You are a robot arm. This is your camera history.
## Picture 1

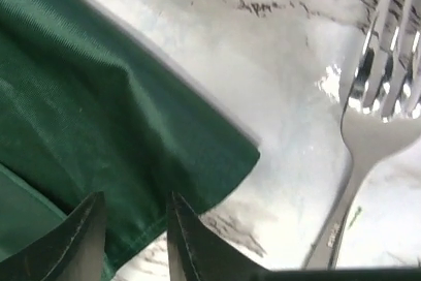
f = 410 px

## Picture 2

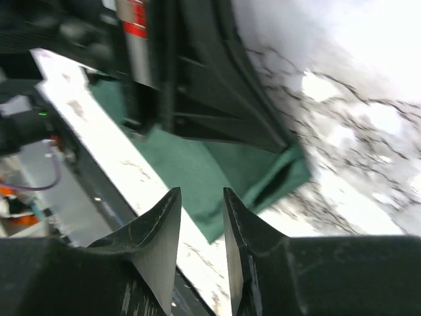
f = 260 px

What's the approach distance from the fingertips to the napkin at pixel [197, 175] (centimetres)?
8.0 cm more.
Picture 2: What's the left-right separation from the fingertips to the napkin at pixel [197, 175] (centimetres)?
Looks like 0.9 cm left.
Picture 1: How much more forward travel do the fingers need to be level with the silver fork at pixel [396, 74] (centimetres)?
Close to 1.6 cm.
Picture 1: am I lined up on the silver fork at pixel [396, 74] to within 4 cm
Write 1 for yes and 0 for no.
0
